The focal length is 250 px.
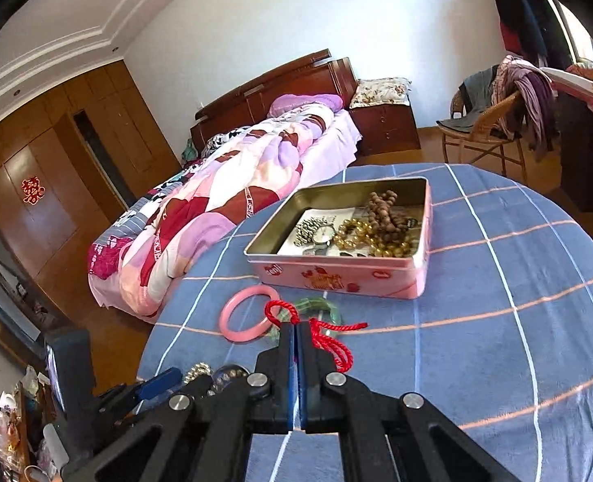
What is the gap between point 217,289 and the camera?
0.325m

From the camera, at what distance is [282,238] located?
1.142 feet

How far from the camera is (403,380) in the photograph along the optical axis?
5.83 inches

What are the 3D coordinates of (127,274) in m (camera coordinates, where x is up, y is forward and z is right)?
(-0.122, 0.863, -0.700)

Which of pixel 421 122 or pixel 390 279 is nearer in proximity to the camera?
pixel 390 279

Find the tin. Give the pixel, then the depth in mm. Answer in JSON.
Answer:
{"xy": [342, 275], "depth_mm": 225}

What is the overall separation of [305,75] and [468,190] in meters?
2.199

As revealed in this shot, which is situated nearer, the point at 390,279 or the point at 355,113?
the point at 390,279

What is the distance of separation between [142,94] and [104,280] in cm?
304.7

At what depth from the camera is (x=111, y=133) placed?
2.341m

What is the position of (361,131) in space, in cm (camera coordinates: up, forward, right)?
(93.7, 193.1, 54.5)

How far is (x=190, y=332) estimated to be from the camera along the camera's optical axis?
27.2 centimetres

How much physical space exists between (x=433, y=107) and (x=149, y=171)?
11.133 ft

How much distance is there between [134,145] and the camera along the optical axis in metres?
2.664

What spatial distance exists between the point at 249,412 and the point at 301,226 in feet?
0.992

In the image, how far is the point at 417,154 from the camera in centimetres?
176.8

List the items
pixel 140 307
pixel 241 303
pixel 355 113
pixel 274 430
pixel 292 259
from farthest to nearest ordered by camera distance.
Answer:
pixel 355 113 → pixel 140 307 → pixel 241 303 → pixel 292 259 → pixel 274 430

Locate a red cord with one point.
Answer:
(320,338)

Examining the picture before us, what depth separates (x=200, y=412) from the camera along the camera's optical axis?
0.192ft
